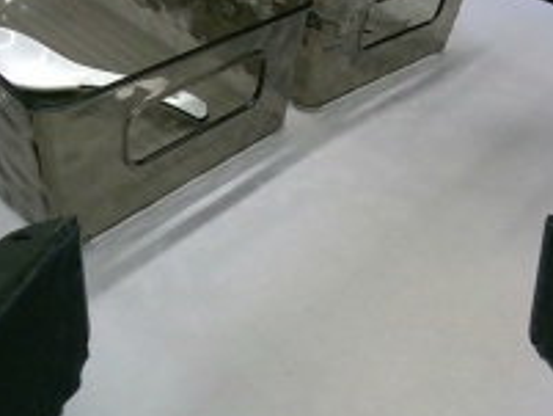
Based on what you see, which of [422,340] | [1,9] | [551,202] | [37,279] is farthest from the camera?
[1,9]

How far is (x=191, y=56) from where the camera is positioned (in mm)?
239

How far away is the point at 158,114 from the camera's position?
320 mm

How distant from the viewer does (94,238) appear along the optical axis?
0.861 ft

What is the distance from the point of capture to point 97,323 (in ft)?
0.763

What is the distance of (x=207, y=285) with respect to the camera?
0.253m

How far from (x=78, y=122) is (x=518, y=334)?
20.0 centimetres

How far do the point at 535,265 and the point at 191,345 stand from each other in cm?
17.0

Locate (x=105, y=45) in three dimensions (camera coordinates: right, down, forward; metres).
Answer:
(-0.107, -0.102, 0.371)

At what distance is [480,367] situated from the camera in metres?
0.244

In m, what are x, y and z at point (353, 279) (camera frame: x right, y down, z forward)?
(0.034, 0.032, 0.268)

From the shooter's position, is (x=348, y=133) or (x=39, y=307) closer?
(x=39, y=307)

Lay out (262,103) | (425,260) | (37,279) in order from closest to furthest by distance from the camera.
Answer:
(37,279)
(425,260)
(262,103)

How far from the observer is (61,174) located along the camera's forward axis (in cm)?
22.5

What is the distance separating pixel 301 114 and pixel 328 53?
0.040 m

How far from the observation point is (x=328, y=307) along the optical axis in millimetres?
255

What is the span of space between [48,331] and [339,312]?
0.181 meters

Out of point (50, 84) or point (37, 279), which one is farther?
point (50, 84)

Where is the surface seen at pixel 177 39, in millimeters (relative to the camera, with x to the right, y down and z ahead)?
(-62, -105, 372)

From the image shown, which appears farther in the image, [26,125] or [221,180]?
[221,180]

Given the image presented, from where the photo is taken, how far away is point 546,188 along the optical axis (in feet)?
1.100

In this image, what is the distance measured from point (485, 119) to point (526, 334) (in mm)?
163

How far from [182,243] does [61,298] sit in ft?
0.587
